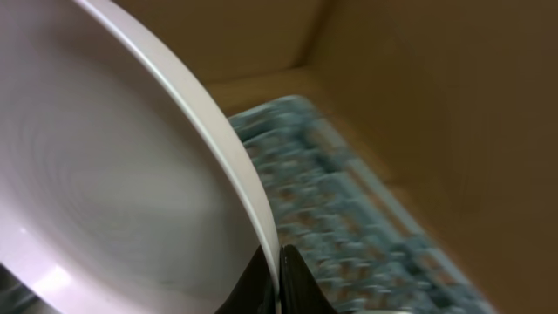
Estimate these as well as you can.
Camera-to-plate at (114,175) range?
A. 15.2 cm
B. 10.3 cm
B

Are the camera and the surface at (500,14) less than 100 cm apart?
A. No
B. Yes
B

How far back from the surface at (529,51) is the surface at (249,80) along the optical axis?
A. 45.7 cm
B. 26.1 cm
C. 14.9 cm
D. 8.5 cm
B

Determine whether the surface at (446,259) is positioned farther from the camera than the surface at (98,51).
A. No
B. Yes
B

